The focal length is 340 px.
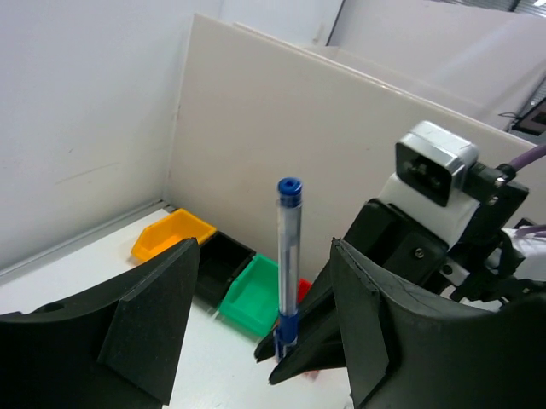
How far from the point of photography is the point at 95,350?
67 mm

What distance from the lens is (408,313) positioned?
2.55 inches

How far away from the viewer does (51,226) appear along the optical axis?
752 millimetres

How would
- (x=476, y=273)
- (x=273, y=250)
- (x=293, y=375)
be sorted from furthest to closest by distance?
(x=273, y=250), (x=476, y=273), (x=293, y=375)

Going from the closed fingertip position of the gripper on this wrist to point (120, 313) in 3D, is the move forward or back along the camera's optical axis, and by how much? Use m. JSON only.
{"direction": "back", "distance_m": 0.071}

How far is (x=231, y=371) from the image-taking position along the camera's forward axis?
647 mm

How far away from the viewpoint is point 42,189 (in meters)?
0.690

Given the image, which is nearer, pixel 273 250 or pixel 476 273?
pixel 476 273

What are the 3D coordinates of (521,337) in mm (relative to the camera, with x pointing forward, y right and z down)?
(39, 29, 16)

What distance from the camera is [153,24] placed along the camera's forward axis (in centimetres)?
74.7

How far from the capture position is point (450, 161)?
0.185m

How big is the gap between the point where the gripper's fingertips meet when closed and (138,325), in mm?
70

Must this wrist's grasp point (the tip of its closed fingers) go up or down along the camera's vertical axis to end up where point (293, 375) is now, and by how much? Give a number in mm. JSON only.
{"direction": "down", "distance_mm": 85}

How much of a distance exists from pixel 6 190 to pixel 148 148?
36.0cm

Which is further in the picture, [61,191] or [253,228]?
[253,228]

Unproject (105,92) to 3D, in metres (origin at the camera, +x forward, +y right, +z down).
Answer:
(0.717, -0.370, -0.243)

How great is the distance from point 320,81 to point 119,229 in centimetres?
63.6

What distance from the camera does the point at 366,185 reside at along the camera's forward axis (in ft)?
2.737

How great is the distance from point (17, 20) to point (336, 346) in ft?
2.160

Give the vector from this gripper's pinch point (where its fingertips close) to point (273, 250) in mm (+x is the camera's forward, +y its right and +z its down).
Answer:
(865, -2, 119)

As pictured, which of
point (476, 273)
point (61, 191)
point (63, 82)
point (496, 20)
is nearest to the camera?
point (476, 273)

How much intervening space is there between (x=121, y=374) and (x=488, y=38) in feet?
7.011

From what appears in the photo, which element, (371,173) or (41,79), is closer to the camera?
(41,79)

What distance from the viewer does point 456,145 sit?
0.191m

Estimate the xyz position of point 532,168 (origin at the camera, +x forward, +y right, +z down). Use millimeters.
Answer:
(657, 509, -73)

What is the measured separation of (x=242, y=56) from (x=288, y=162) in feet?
0.952

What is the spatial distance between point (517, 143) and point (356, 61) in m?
1.469
